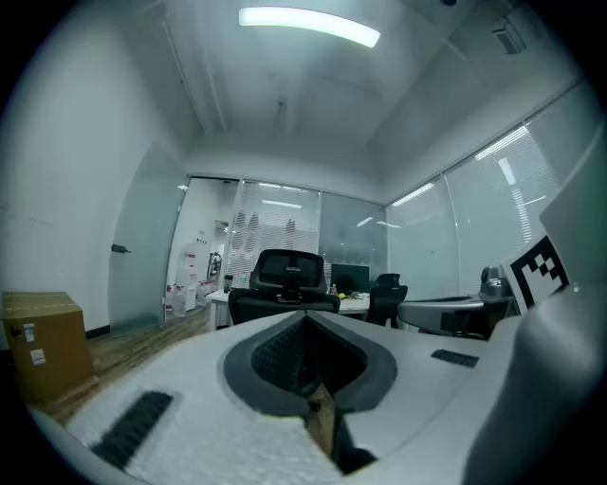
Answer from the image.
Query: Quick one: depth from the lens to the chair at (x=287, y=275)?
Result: About 1.8 feet.
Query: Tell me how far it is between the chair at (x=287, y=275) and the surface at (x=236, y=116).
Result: About 10.5 feet.
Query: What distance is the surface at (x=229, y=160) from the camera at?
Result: About 6.8 feet.
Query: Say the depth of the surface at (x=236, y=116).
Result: About 6.8 feet.
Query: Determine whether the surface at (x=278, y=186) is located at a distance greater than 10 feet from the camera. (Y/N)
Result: N.
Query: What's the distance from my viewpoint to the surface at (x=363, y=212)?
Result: About 7.8 feet.
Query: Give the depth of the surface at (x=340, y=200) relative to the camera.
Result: About 7.6 feet.
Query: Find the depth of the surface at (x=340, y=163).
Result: About 8.1 feet.
